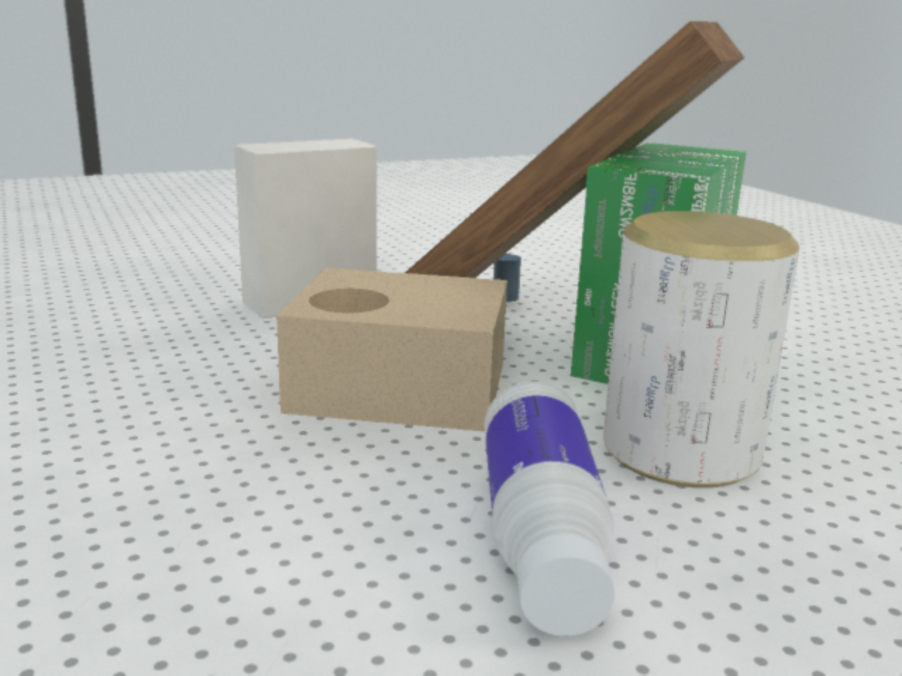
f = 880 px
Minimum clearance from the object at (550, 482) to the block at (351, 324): 35 mm
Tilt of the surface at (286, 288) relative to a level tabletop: 90°
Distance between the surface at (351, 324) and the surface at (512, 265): 221 mm
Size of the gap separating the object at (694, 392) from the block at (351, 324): 56 mm
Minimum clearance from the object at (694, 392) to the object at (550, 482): 19 mm
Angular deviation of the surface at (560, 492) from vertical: 71°
